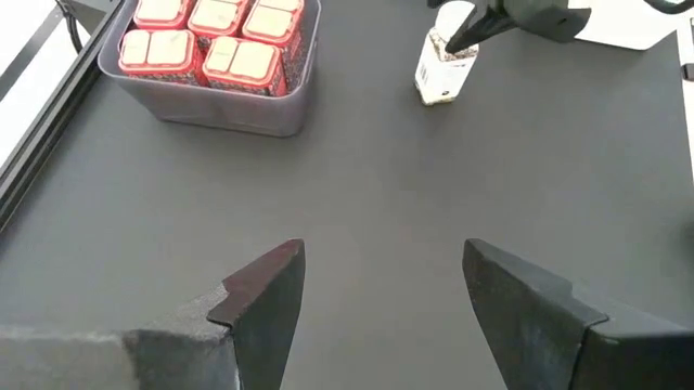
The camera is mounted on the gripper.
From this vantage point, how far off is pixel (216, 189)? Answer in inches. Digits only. 14.6
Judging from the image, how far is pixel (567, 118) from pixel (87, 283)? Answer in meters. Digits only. 0.550
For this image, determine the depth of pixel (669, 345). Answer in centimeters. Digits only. 4.3
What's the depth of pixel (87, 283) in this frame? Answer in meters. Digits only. 0.332
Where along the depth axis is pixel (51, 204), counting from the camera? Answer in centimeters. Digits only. 35.8
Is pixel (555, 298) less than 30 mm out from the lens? no
